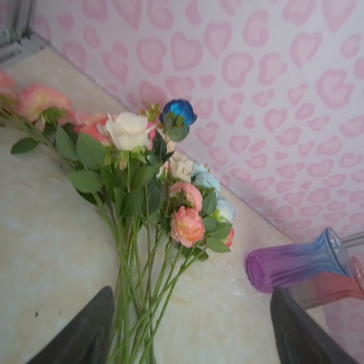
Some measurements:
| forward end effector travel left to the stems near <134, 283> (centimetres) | 17.2 |
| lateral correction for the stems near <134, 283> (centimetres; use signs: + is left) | 9.1 |
